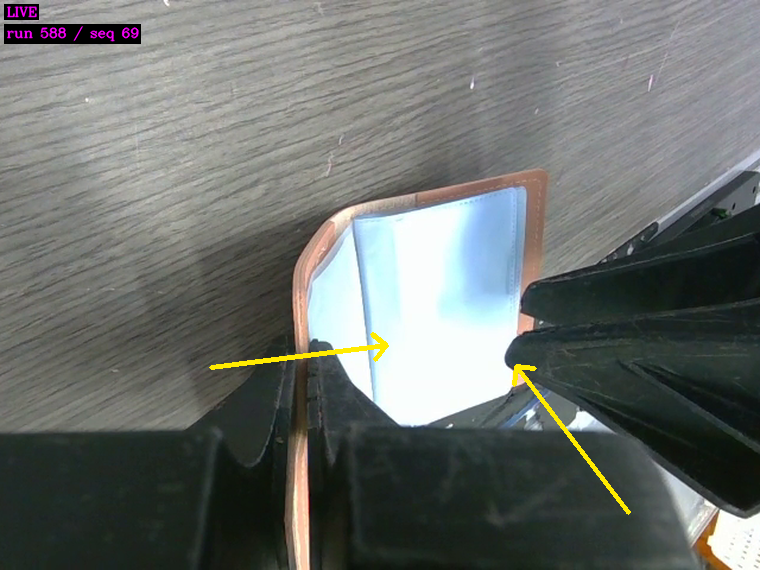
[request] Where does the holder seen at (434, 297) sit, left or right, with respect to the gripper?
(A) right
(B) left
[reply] A
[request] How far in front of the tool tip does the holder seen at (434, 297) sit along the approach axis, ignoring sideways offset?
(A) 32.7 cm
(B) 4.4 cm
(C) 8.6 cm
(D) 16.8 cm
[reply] B
